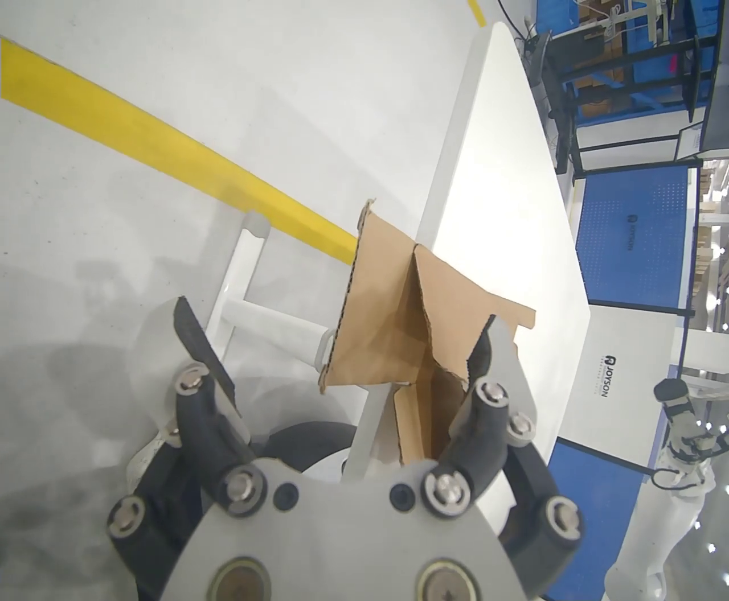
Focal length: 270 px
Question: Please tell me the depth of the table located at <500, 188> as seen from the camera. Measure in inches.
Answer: 8.6 in or so.

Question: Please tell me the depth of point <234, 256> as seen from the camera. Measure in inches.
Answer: 25.8 in or so.

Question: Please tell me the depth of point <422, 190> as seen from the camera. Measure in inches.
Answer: 45.9 in or so.

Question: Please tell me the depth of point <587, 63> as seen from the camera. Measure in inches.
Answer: 65.3 in or so.

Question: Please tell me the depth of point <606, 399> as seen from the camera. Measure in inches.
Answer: 94.1 in or so.

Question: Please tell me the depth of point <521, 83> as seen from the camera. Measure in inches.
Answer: 8.7 in or so.

